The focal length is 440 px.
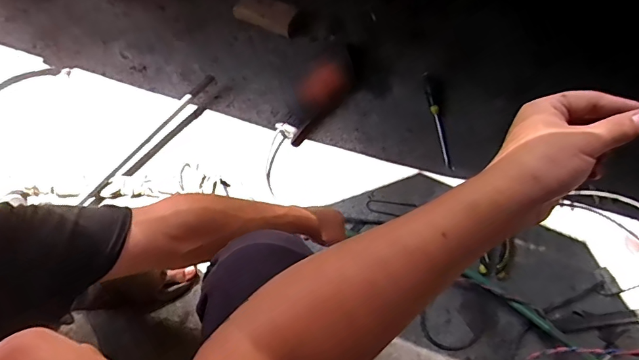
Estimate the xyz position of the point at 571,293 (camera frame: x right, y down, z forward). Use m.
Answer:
(0.504, 0.228, 0.873)

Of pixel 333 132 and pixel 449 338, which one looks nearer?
pixel 449 338

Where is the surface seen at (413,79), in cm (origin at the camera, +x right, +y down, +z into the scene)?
(24.5, -26.2, 113.7)

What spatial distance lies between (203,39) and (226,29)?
0.069 m

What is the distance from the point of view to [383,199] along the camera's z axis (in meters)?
0.986

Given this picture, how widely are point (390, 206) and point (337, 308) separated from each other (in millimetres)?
676

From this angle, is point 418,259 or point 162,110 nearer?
point 418,259

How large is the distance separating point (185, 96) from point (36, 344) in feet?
3.062

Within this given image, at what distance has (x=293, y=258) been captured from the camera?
1.286ft

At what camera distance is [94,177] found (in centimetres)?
94.8

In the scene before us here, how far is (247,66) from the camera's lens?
3.708 ft

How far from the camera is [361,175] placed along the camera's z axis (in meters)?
1.010

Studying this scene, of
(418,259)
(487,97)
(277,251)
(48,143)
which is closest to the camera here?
(418,259)

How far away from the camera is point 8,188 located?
936mm

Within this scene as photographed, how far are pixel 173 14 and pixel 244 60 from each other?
0.797ft

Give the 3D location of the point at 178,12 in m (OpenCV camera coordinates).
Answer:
(-0.381, -0.454, 1.184)

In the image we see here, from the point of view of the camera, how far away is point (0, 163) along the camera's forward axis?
3.196 ft

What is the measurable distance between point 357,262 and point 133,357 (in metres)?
0.738

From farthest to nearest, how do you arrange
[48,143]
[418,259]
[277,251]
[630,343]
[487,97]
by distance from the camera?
[487,97] → [48,143] → [630,343] → [277,251] → [418,259]

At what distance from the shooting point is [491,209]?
1.068ft

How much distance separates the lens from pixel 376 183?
100.8cm

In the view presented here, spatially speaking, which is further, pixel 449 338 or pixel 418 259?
pixel 449 338

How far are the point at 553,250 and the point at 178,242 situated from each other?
30.88 inches
